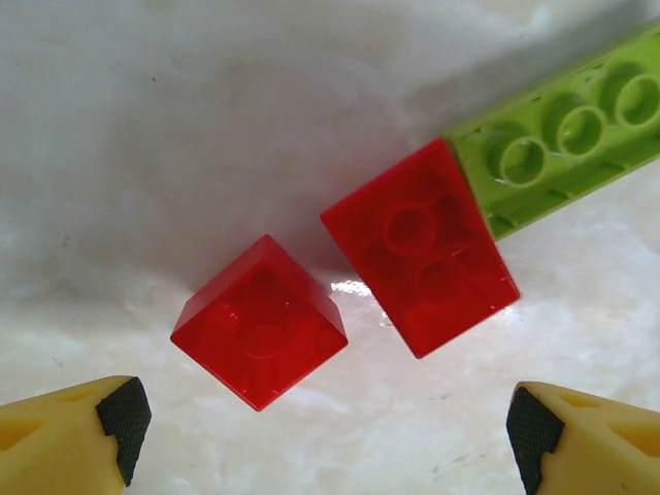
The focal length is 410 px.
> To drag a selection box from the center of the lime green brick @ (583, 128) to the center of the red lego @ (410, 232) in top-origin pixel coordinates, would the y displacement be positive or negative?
Positive.
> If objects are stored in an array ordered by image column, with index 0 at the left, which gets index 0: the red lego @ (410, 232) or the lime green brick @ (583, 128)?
The red lego.
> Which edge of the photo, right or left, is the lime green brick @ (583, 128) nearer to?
Right.
